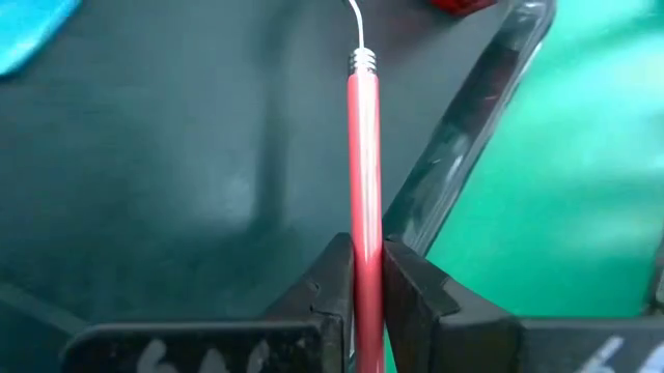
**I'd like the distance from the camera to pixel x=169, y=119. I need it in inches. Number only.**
5.1

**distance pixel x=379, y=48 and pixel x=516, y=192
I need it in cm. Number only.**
13.8

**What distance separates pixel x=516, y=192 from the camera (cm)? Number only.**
23.0

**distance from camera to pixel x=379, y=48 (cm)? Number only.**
17.7

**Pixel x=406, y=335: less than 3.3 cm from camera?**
No

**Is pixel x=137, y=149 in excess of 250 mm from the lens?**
No

